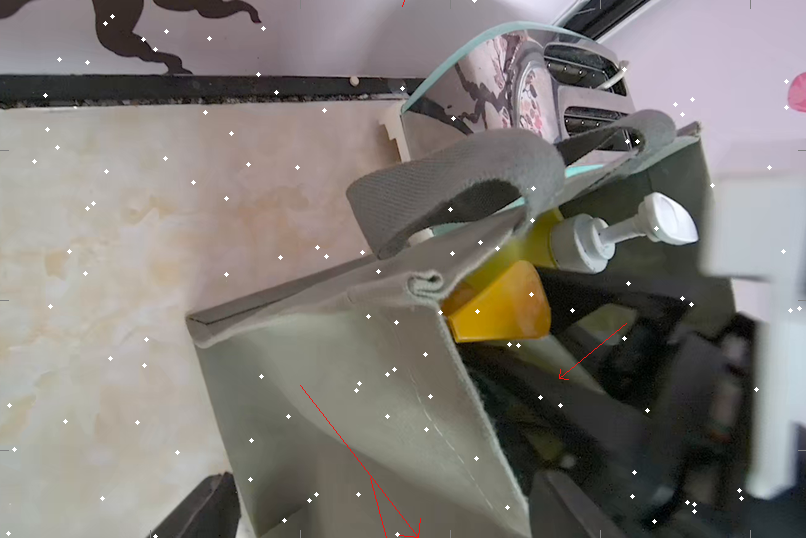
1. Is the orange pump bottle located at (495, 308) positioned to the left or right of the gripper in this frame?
Right
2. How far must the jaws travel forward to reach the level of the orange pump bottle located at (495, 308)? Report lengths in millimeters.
86 mm
